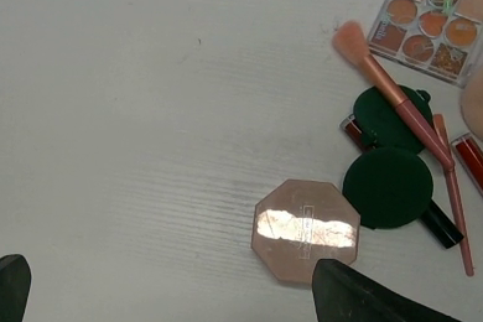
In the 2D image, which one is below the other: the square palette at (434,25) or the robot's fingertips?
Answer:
The robot's fingertips.
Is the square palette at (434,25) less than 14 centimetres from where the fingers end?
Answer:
No.
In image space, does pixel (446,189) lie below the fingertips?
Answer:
No.
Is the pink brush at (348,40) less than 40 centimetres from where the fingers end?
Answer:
Yes.
